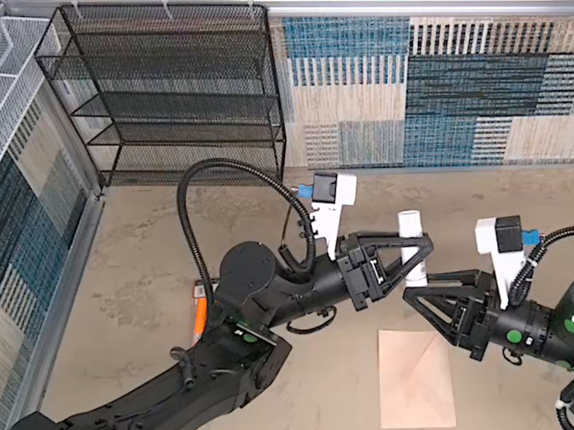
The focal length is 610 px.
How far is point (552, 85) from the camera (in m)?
1.125
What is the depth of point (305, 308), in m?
0.655
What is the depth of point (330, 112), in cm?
115.7
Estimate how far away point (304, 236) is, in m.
0.659
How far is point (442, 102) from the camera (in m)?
1.147
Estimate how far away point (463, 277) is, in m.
0.679
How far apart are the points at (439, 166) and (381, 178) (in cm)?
13.1
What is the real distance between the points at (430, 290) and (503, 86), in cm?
60.3
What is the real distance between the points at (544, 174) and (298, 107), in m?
0.507
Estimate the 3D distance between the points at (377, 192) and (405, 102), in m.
0.180
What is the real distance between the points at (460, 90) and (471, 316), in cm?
60.4
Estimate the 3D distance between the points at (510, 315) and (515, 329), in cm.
1.6
